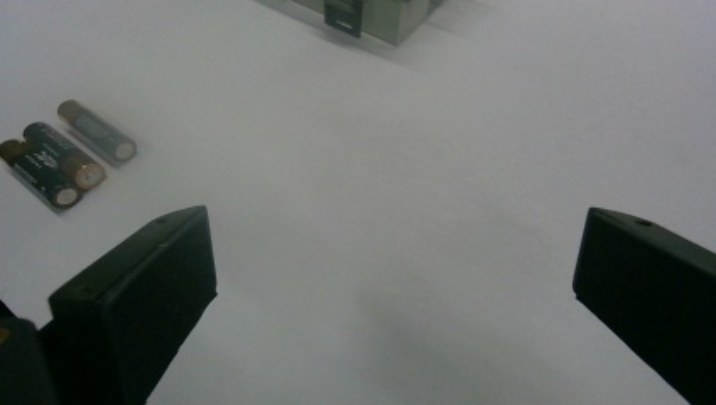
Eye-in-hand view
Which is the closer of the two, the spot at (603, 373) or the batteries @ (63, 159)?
Should be the spot at (603, 373).
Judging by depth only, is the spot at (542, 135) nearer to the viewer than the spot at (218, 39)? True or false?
true
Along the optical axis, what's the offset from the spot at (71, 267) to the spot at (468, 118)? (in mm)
The spot at (468, 118) is farther by 39 millimeters.
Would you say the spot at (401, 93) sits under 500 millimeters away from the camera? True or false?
true
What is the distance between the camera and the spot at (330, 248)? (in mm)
172 millimeters from the camera.
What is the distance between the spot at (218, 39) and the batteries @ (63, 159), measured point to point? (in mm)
My estimate is 121 millimeters.
